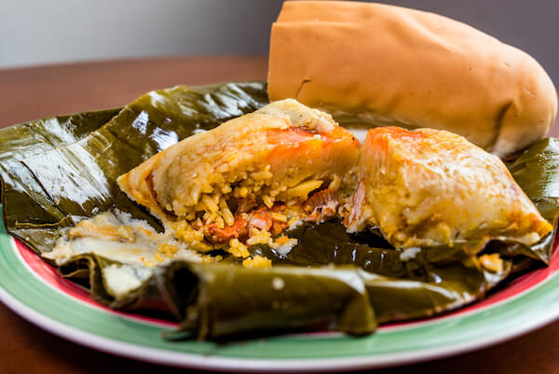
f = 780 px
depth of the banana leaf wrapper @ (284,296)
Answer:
~11.2 in.
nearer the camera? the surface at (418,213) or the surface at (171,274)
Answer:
The surface at (171,274).
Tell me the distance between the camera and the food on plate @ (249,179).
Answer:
~15.3 in.
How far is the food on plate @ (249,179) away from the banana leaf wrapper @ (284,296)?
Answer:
~4.5 in.
